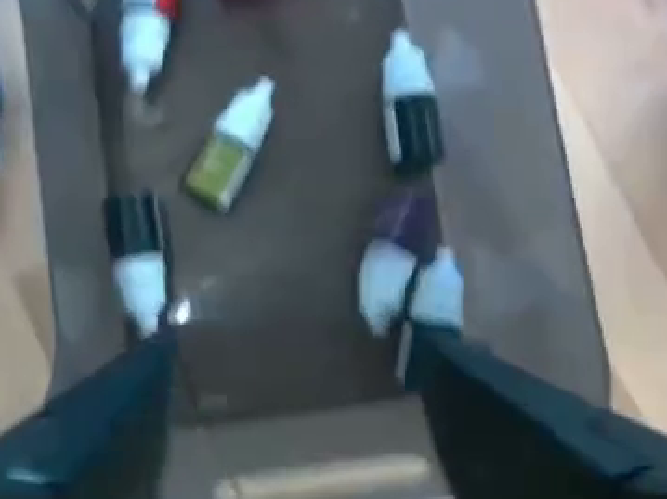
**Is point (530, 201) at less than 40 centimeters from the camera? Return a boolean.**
True

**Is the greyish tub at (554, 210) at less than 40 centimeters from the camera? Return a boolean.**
True

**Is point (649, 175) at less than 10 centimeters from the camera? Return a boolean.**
False

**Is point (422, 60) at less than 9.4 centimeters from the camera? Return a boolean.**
False

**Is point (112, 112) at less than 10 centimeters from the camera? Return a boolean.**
False

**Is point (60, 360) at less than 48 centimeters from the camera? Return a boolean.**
True

